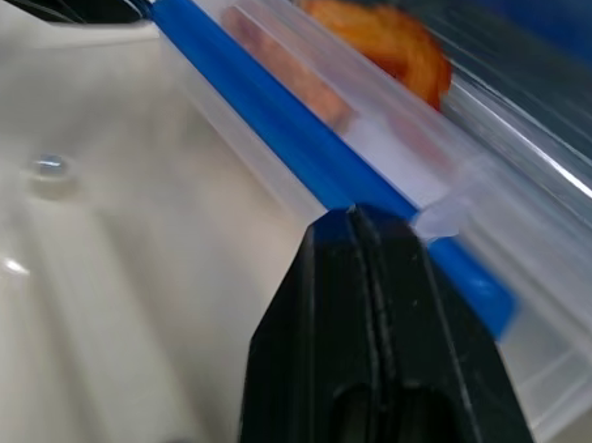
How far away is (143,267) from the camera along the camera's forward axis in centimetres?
18.0

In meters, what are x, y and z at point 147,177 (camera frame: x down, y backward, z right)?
(-0.018, -0.213, -0.061)

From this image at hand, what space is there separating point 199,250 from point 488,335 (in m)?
0.140

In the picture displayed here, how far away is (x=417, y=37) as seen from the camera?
0.233 m

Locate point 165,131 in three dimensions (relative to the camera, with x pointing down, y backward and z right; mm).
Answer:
(-41, -236, -59)

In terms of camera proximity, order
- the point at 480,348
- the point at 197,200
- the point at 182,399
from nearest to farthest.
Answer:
1. the point at 480,348
2. the point at 182,399
3. the point at 197,200

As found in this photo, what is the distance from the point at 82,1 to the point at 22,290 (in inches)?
3.63

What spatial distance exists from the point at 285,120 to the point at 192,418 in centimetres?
8.4

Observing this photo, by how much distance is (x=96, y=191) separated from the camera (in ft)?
0.668

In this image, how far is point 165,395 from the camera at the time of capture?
0.147 metres

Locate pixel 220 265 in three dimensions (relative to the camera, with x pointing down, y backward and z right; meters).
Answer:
(0.016, -0.186, -0.027)

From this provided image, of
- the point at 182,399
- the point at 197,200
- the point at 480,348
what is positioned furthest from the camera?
the point at 197,200

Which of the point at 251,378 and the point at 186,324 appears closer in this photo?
the point at 251,378

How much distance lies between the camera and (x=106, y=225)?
0.191m

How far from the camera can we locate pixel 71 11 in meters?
0.161

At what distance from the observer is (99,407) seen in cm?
14.4

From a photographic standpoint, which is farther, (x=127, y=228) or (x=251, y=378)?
(x=127, y=228)

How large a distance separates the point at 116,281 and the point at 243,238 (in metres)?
0.048

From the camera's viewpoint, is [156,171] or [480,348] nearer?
[480,348]

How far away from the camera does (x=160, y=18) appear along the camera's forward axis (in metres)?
0.168

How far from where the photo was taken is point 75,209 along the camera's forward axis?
195mm

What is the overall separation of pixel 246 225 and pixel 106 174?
0.061 metres

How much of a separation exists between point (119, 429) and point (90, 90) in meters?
0.170
